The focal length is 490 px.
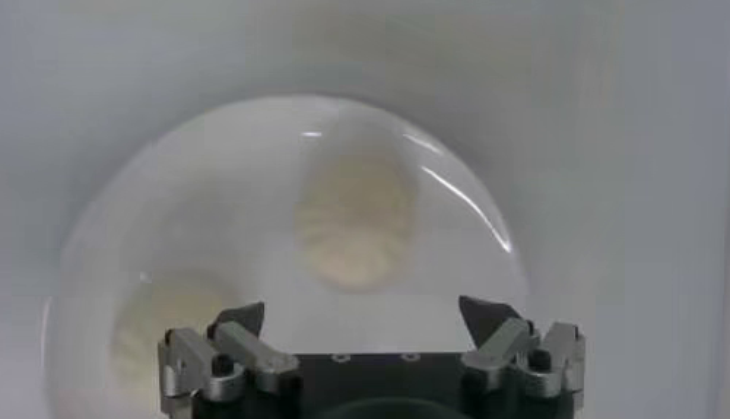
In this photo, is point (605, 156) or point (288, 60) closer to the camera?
point (288, 60)

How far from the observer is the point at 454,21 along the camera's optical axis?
35.3 centimetres

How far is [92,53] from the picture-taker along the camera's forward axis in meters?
0.299

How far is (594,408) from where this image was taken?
387 mm

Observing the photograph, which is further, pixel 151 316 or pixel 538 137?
pixel 538 137

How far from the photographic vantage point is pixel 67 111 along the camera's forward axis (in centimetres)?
29.7

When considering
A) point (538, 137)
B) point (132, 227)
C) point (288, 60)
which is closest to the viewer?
point (132, 227)

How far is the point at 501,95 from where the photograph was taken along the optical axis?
362 mm

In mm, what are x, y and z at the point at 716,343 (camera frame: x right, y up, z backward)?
(286, -109, -409)

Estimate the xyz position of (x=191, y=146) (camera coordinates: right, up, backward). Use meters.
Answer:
(-0.107, 0.039, -0.293)

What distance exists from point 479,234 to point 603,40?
0.188 m

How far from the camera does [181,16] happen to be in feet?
1.018

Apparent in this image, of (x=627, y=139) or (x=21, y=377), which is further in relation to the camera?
(x=627, y=139)

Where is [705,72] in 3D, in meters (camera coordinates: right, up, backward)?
(0.275, 0.111, -0.398)

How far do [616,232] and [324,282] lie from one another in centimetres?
23.3

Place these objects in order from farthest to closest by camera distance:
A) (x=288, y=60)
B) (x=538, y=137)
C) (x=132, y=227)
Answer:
(x=538, y=137) > (x=288, y=60) > (x=132, y=227)

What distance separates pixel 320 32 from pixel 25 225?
0.229m

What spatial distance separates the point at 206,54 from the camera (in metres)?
0.315

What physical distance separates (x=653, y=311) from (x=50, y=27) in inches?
18.99

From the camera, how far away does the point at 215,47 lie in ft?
1.036

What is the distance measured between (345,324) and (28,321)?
20.2 cm

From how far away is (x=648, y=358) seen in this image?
0.396m

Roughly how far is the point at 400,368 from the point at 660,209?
1.070ft
